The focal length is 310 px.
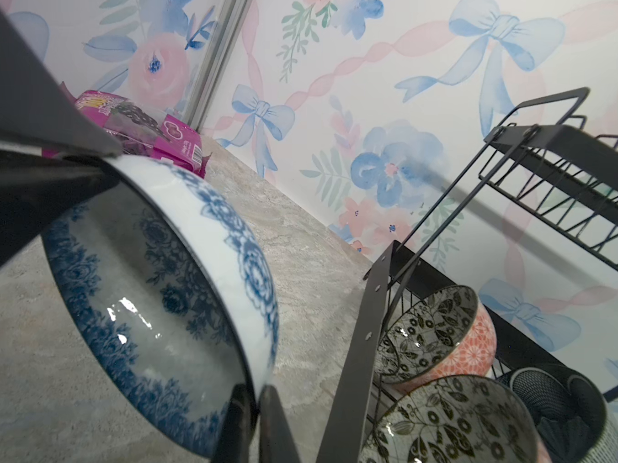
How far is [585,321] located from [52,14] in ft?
2.767

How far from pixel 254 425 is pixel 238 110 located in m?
0.629

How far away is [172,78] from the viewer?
530mm

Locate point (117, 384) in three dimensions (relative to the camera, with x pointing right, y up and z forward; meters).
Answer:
(-0.091, -0.067, 0.132)

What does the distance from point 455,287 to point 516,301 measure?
0.320 m

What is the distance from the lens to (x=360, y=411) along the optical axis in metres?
0.191

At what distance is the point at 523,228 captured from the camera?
55.4 cm

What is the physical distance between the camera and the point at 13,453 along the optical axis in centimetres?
12.8

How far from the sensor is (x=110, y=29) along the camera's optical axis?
37.6 centimetres

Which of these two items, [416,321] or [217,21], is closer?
[416,321]

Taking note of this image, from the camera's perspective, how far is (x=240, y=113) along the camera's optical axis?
2.041ft

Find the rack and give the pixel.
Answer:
(361, 333)

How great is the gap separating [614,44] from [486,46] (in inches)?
5.57

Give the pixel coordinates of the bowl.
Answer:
[171,309]

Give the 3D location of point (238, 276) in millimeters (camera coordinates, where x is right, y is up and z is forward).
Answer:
(-19, -11, 80)

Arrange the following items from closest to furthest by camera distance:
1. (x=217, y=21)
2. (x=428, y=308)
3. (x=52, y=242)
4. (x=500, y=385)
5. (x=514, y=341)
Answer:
(x=52, y=242) → (x=500, y=385) → (x=428, y=308) → (x=514, y=341) → (x=217, y=21)

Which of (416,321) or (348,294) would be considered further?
(348,294)

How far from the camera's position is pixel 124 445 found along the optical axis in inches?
6.26

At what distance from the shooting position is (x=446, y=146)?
1.805 feet
